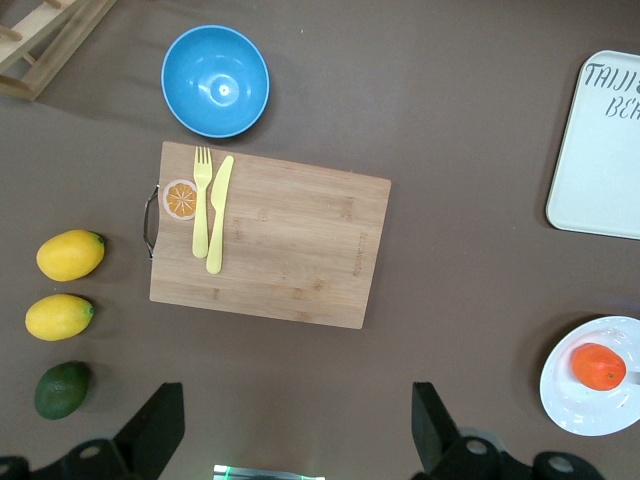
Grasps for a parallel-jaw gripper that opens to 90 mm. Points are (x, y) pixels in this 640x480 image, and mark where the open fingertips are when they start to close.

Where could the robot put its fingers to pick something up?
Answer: [[54, 287], [72, 340]]

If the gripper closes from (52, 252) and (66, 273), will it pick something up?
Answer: No

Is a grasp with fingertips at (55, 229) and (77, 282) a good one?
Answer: Yes

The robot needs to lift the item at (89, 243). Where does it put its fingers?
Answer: [[60, 226], [90, 280]]

